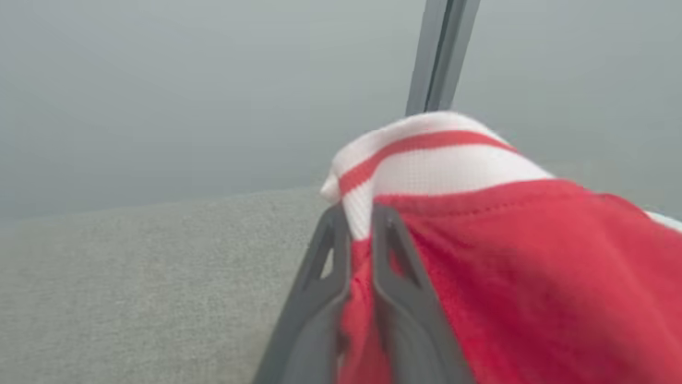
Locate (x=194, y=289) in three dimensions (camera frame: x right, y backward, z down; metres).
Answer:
(-0.066, -0.211, 0.045)

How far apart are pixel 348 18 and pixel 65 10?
26.2 cm

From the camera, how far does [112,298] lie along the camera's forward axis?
0.671 ft

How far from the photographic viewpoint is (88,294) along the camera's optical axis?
20.6 centimetres

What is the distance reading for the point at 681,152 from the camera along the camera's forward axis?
37.3 cm

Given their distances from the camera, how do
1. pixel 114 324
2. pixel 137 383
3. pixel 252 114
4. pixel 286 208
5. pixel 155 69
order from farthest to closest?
pixel 252 114 > pixel 155 69 > pixel 286 208 > pixel 114 324 > pixel 137 383

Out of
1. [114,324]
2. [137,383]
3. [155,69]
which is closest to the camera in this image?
[137,383]

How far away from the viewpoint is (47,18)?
40.9 centimetres

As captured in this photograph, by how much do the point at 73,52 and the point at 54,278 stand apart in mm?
303

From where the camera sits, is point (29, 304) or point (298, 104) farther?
point (298, 104)

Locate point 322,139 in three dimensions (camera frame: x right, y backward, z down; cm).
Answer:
(-2.1, -56.6, -6.4)

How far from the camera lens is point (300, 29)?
48.1 centimetres

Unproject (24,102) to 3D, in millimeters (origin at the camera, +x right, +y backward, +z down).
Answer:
(-303, -446, -86)

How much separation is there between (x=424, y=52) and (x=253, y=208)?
12.89 inches

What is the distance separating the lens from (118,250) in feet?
0.755

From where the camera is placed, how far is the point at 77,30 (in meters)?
0.423

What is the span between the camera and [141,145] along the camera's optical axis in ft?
1.674

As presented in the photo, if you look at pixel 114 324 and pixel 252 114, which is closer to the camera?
pixel 114 324

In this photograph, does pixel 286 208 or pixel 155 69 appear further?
pixel 155 69

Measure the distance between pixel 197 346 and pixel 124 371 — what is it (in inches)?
1.06

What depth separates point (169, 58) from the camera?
464 millimetres

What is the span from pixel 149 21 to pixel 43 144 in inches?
6.75

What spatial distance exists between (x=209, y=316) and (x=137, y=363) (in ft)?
0.106
